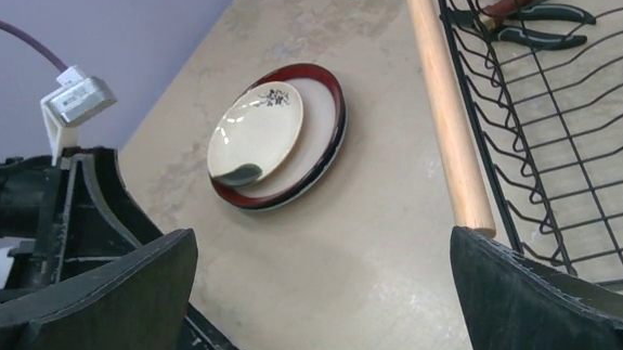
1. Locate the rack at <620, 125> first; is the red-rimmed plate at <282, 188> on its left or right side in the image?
Left
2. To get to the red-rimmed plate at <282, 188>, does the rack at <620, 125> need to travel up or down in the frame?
Down
